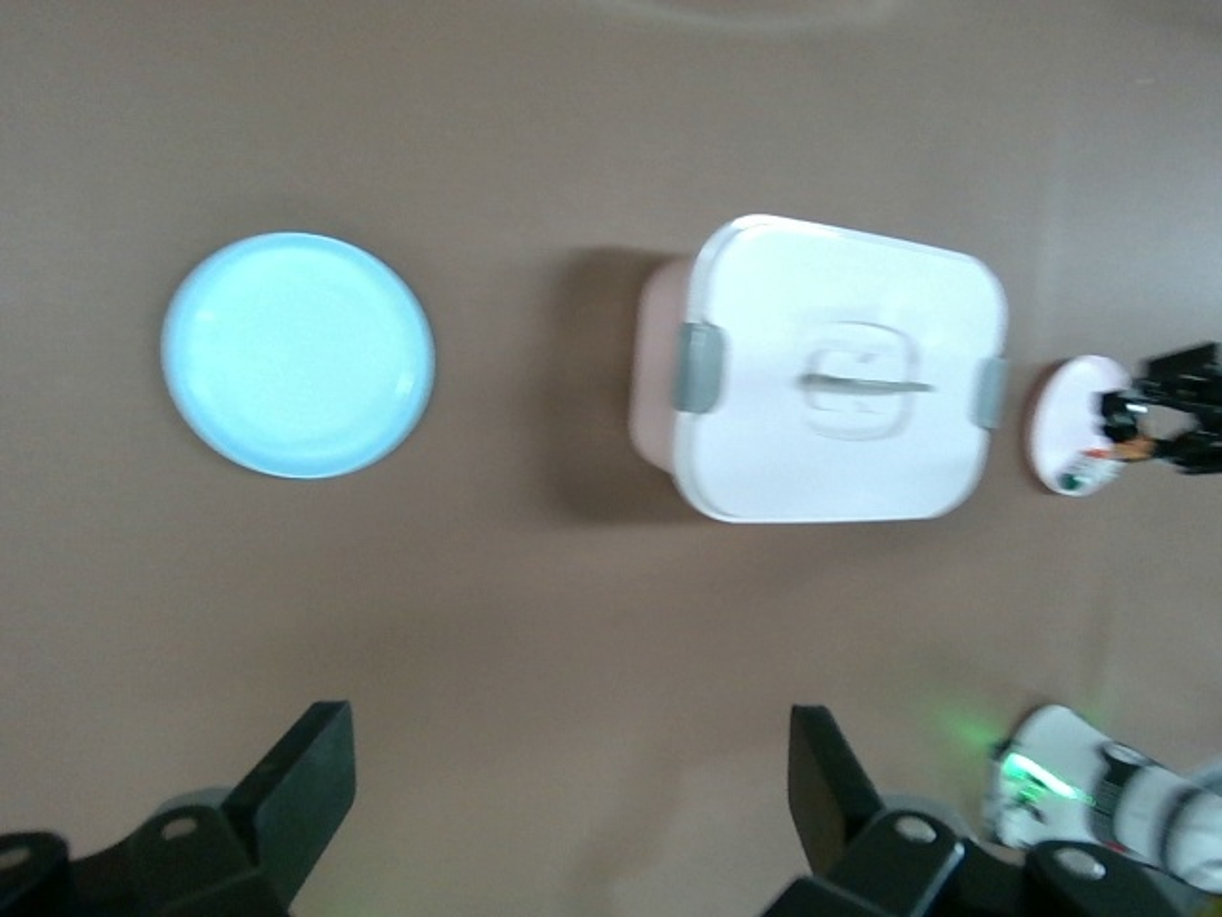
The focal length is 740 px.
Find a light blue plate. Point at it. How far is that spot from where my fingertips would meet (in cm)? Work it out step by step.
Where the fingertips would meet: at (570, 746), depth ≈ 16.4 cm
Light blue plate: at (294, 339), depth ≈ 57.0 cm
Forward = object depth - fingertip depth = 57.0 - 16.4 = 40.6 cm
Right of the fingertips ≈ -23.9 cm
Down from the fingertips ≈ -16.1 cm
Total distance = √(forward² + right² + down²) = √(40.6² + (-23.9)² + (-16.1)²) = 49.8 cm
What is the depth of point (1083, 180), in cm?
91.2
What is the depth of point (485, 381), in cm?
64.2
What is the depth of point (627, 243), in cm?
67.4
